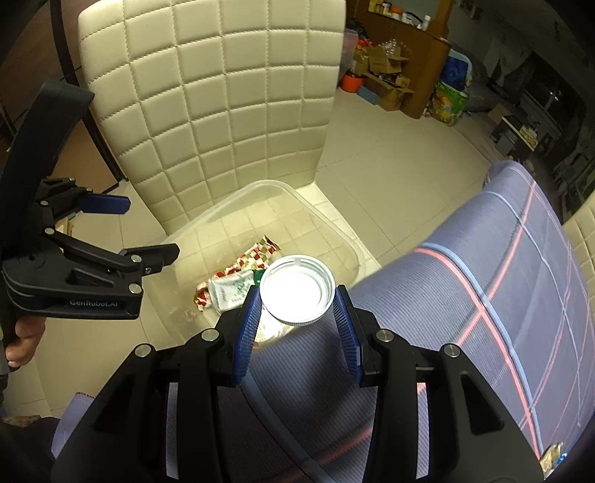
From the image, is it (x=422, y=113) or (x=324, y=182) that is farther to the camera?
(x=422, y=113)

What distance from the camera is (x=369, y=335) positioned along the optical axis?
0.077 metres

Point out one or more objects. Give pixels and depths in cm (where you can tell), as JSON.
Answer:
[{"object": "clear bin", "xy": [349, 245]}, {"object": "small wrapper", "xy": [554, 459]}, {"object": "white lid", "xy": [297, 288], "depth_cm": 12.7}]

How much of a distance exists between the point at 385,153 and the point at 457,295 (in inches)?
58.46

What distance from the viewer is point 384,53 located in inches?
52.66

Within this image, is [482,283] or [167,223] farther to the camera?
[167,223]

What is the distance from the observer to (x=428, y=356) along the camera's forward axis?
0.213 feet

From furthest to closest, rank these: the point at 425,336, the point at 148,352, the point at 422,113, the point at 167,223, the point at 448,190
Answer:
the point at 422,113 > the point at 448,190 > the point at 167,223 > the point at 425,336 > the point at 148,352

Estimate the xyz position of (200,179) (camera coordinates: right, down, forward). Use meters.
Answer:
(-0.179, -0.109, 0.390)

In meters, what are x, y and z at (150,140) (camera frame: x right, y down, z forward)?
(-0.216, -0.144, 0.264)

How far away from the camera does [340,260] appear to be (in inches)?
14.07

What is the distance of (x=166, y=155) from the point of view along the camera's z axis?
304 millimetres

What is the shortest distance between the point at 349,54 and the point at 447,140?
119.1 centimetres

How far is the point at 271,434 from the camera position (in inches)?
3.51

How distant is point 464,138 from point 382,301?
262.6 cm

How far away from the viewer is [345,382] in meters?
0.108

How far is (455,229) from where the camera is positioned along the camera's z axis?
18.1 centimetres

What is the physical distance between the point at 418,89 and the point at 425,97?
105 millimetres
